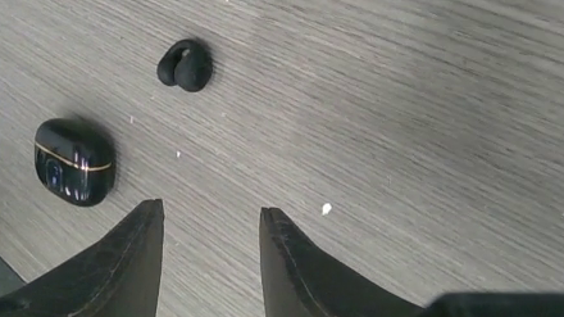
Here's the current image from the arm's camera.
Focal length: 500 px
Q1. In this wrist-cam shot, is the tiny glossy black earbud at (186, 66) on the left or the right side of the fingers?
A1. left

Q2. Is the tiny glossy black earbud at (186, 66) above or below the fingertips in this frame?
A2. In the frame, the tiny glossy black earbud at (186, 66) is above the fingertips.

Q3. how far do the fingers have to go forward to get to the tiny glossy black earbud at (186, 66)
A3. Roughly 9 centimeters ahead of the tips.

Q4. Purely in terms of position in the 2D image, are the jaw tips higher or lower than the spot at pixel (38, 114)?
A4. In the 2D image, the jaw tips appear lower than the spot at pixel (38, 114).

